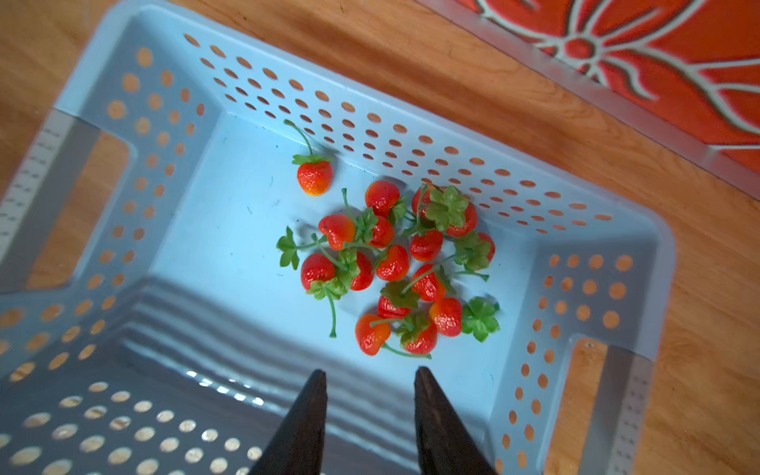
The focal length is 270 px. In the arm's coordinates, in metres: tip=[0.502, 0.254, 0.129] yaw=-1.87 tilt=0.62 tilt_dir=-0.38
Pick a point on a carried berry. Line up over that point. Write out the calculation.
Carried berry: pixel (373, 337)
Going straight down, the gripper lands at: (366, 332)
Offset right in the image ~ 0.005 m
Offset up in the image ~ -0.003 m
Image right, in the arm's axes = (cos(yaw), sin(yaw)) = (cos(-1.87), sin(-1.87)) = (-0.295, -0.956)
Image up, in the arm's axes = (-sin(yaw), cos(yaw)) = (0.956, -0.295)
Move = offset right * image right + offset up * image up = 0.005 * (-0.295, -0.956) + (-0.003) * (0.956, -0.295) = (-0.004, -0.004) m
Target = tip + move = (0.502, 0.254) + (-0.004, -0.004) = (0.498, 0.250) m
Distance to move = sqrt((-0.004)**2 + (-0.004)**2) = 0.006 m
Lined up before the move (within 0.02 m)? 0.006 < 0.02, so yes
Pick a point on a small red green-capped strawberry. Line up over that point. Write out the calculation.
Small red green-capped strawberry: pixel (336, 225)
Going straight down, the gripper lands at: (366, 332)
Offset right in the image ~ -0.022 m
Offset up in the image ~ 0.069 m
Image right, in the arm's axes = (cos(yaw), sin(yaw)) = (cos(-1.87), sin(-1.87)) = (-0.295, -0.956)
Image up, in the arm's axes = (-sin(yaw), cos(yaw)) = (0.956, -0.295)
Move = offset right * image right + offset up * image up = -0.022 * (-0.295, -0.956) + 0.069 * (0.956, -0.295) = (0.072, 0.001) m
Target = tip + move = (0.502, 0.254) + (0.072, 0.001) = (0.574, 0.255) m
Distance to move = sqrt(0.072**2 + 0.001**2) = 0.072 m
Lined up before the move (within 0.02 m)? 0.072 >= 0.02, so no
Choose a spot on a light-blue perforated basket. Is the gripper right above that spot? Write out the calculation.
Light-blue perforated basket: pixel (167, 393)
Going straight down, the gripper lands at: (366, 332)
Offset right in the image ~ -0.132 m
Offset up in the image ~ -0.039 m
Image right, in the arm's axes = (cos(yaw), sin(yaw)) = (cos(-1.87), sin(-1.87)) = (-0.295, -0.956)
Image up, in the arm's axes = (-sin(yaw), cos(yaw)) = (0.956, -0.295)
Move = offset right * image right + offset up * image up = -0.132 * (-0.295, -0.956) + (-0.039) * (0.956, -0.295) = (0.002, 0.138) m
Target = tip + move = (0.502, 0.254) + (0.002, 0.138) = (0.504, 0.392) m
Distance to move = sqrt(0.002**2 + 0.138**2) = 0.138 m
Lined up (within 0.02 m)? 0.138 >= 0.02, so no
